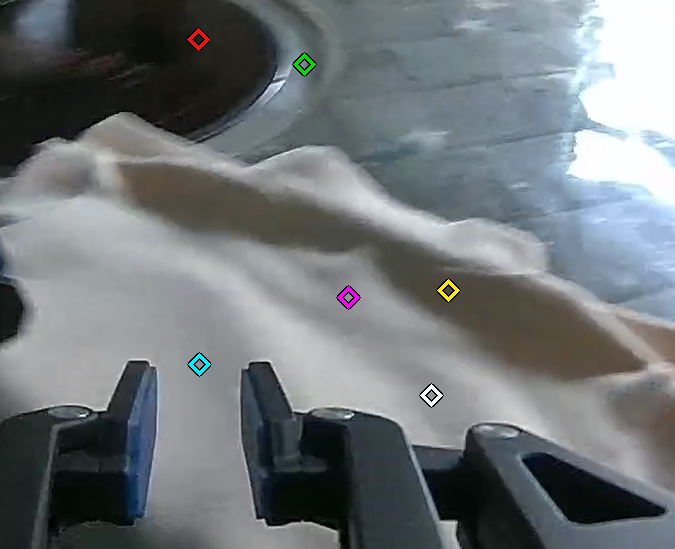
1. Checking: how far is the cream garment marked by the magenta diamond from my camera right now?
246mm
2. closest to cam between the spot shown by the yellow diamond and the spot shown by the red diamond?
The spot shown by the yellow diamond
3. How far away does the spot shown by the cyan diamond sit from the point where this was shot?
213mm
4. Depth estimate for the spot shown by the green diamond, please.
405mm
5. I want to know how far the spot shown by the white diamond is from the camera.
218mm
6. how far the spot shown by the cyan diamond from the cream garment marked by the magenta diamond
57mm
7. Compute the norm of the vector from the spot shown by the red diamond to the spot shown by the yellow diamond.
258mm
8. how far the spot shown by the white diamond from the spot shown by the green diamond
244mm
